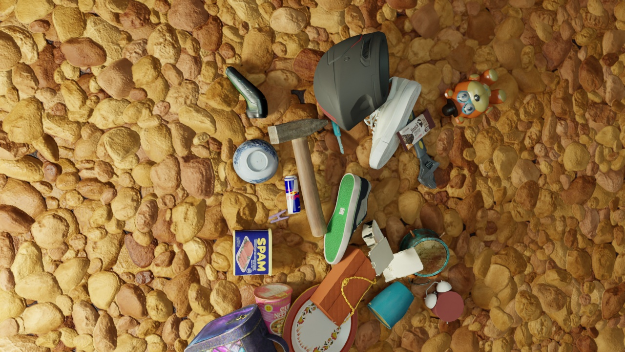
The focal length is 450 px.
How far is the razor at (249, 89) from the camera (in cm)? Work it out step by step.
Edges: (231, 66), (258, 118)
Real size across the view ≈ 14.4 cm
Apparent size = √((258 − 231)² + (118 − 66)²) = 59 px
Distance from the camera = focal length × real size / apparent size = 450 × 14.4 / 59 = 109.8 cm
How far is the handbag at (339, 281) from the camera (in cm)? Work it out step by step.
Edges: (368, 258), (323, 313)
Real size across the view ≈ 18.1 cm
Apparent size = √((368 − 323)² + (313 − 258)²) = 71 px
Distance from the camera = focal length × real size / apparent size = 450 × 18.1 / 71 = 114.7 cm
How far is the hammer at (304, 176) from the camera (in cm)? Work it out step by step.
Edges: (317, 118), (315, 237)
Real size across the view ≈ 29.5 cm
Apparent size = √((317 − 315)² + (237 − 118)²) = 119 px
Distance from the camera = focal length × real size / apparent size = 450 × 29.5 / 119 = 111.6 cm
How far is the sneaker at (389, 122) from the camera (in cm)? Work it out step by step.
Edges: (406, 79), (370, 167)
Real size across the view ≈ 24.6 cm
Apparent size = √((406 − 370)² + (167 − 79)²) = 95 px
Distance from the camera = focal length × real size / apparent size = 450 × 24.6 / 95 = 116.5 cm
